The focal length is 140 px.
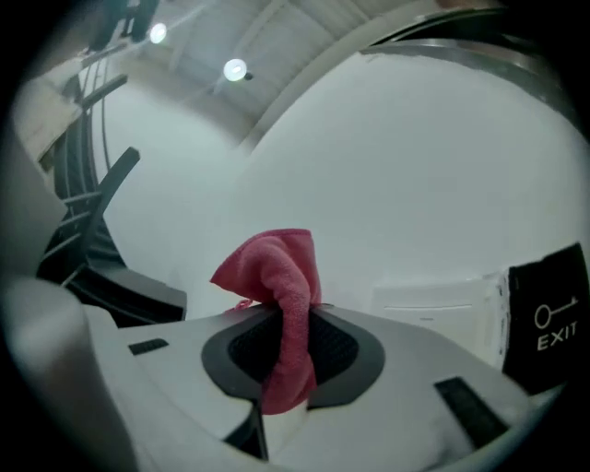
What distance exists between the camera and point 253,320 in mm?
70

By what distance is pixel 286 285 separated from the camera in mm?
91

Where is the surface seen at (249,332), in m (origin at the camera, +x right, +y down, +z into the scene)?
(-0.024, 0.053, 0.061)

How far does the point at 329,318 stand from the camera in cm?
7.4

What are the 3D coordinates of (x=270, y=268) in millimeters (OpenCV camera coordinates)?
(-18, 26, 93)

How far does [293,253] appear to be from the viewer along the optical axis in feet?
0.342

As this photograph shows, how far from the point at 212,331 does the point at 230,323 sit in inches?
0.43

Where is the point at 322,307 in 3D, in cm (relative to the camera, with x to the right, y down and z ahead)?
(1.8, 5.3, 9.0)

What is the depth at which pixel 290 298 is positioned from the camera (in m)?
0.089

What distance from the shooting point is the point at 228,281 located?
0.327 feet

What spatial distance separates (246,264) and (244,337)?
0.051 m

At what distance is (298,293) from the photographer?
0.090 m

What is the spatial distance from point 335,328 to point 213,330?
64 mm

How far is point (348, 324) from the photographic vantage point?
0.064 meters

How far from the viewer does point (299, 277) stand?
0.309ft
